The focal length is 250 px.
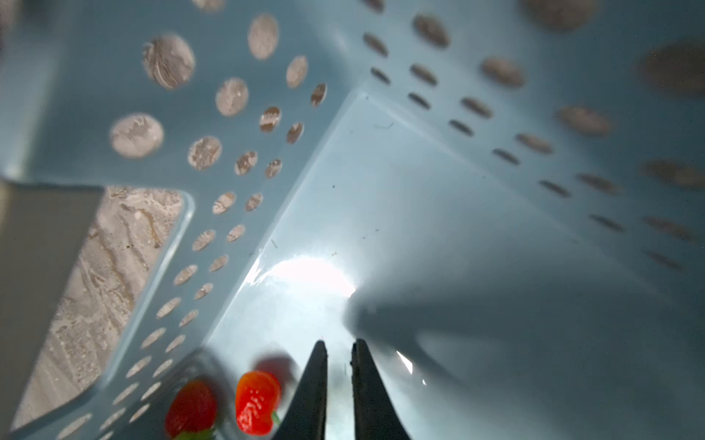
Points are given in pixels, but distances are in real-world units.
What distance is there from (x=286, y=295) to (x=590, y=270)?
4.64 inches

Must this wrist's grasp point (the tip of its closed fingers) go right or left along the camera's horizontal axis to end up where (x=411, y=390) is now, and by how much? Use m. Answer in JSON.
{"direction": "right", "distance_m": 0.028}

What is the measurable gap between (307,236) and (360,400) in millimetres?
61

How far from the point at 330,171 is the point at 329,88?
0.03 meters

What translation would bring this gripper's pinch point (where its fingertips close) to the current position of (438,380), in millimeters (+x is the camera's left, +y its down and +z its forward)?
(-38, 12, 6)

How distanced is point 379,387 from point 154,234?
0.14 metres

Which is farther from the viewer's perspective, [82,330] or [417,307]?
[82,330]

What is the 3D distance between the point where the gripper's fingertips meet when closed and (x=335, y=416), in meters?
0.04

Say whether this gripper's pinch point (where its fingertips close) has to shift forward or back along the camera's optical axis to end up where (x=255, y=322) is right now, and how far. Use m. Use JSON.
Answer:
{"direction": "forward", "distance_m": 0.026}

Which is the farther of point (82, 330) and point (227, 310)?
point (82, 330)

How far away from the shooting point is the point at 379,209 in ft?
0.34

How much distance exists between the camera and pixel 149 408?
4.81 inches

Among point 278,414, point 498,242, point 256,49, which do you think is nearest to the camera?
point 256,49

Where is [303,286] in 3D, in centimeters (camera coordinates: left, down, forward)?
(1.8, 3.0, 11.3)

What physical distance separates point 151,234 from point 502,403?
0.18 metres

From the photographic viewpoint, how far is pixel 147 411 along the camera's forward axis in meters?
0.12

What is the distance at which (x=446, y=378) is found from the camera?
10.0cm

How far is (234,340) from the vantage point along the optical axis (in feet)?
0.41

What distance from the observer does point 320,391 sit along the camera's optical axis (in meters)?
0.07

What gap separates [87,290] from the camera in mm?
156

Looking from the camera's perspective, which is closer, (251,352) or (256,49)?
(256,49)

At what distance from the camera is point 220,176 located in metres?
0.07

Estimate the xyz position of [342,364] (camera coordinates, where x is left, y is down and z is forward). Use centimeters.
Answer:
(0.1, 6.2, 11.1)

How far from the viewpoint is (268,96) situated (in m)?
0.07

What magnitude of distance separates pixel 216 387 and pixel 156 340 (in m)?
0.06

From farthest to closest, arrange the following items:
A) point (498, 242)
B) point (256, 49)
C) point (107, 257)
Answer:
point (107, 257) > point (498, 242) > point (256, 49)

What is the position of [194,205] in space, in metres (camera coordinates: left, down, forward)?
(0.041, -0.003, 0.069)
